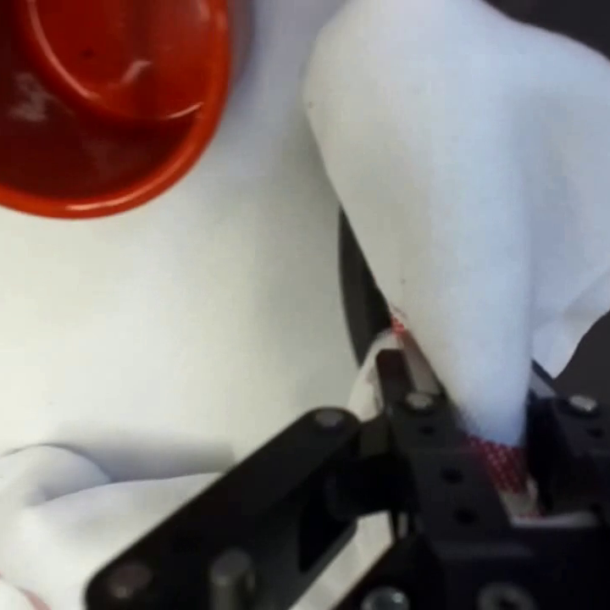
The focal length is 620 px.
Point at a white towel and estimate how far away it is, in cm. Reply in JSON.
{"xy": [515, 168], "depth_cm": 13.6}
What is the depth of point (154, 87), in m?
0.218
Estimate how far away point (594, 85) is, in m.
0.139
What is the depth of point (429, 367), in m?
0.144
